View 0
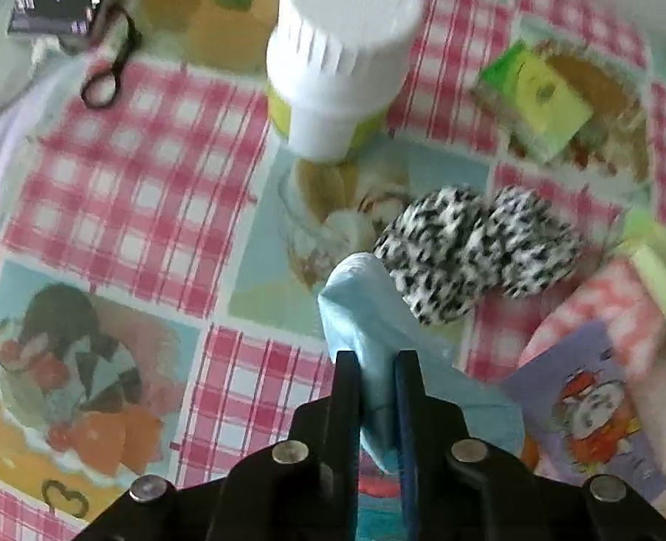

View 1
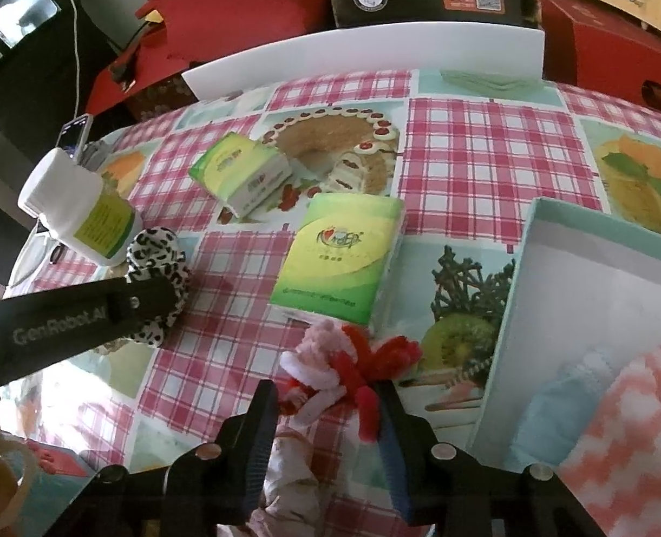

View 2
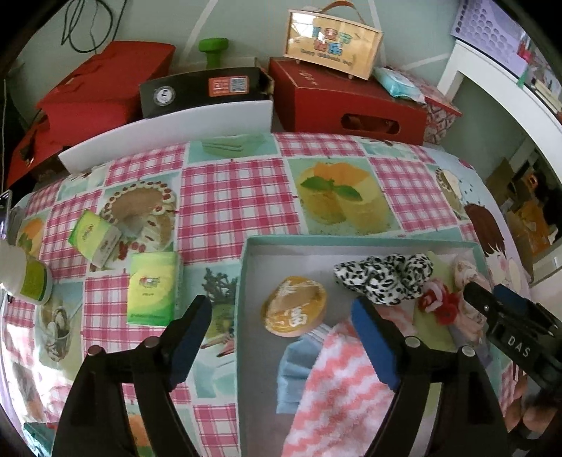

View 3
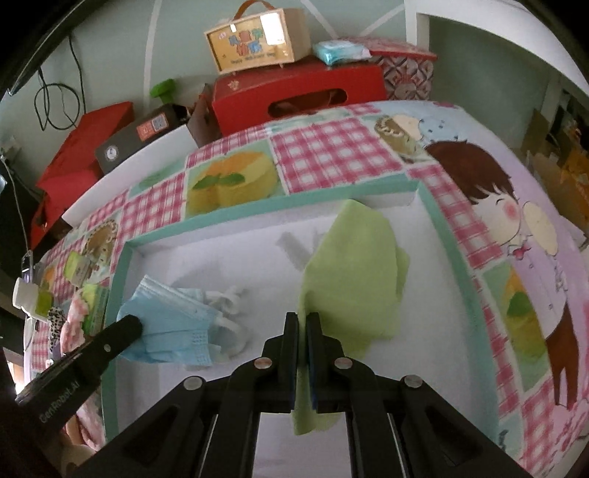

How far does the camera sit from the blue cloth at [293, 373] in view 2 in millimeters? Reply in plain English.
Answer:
The range from the camera to the blue cloth at [293, 373] in view 2 is 129 mm.
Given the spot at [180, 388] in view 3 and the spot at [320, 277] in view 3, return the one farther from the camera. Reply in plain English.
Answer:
Of the spot at [180, 388] in view 3 and the spot at [320, 277] in view 3, the more remote from the camera is the spot at [320, 277] in view 3.
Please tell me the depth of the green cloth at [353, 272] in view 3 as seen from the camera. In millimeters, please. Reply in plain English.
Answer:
The range from the camera to the green cloth at [353, 272] in view 3 is 148 mm.
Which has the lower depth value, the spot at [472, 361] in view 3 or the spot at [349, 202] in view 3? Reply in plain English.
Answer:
From the camera's viewpoint, the closer of the spot at [472, 361] in view 3 and the spot at [349, 202] in view 3 is the spot at [472, 361] in view 3.
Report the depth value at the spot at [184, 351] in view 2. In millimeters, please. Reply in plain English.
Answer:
The camera sees the spot at [184, 351] in view 2 at a depth of 68 mm.
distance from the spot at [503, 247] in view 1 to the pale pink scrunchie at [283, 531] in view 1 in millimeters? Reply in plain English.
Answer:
The estimated distance from the pale pink scrunchie at [283, 531] in view 1 to the spot at [503, 247] in view 1 is 154 mm.
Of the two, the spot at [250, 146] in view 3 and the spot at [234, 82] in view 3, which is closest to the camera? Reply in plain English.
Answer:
The nearer to the camera, of the spot at [250, 146] in view 3 and the spot at [234, 82] in view 3, is the spot at [250, 146] in view 3.
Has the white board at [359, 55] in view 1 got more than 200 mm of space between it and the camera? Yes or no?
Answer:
Yes.
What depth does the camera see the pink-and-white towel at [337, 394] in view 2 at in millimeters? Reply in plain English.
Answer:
Looking through the camera, the pink-and-white towel at [337, 394] in view 2 is about 111 mm away.
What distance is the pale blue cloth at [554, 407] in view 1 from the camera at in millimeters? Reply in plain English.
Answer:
The pale blue cloth at [554, 407] in view 1 sits 87 mm from the camera.
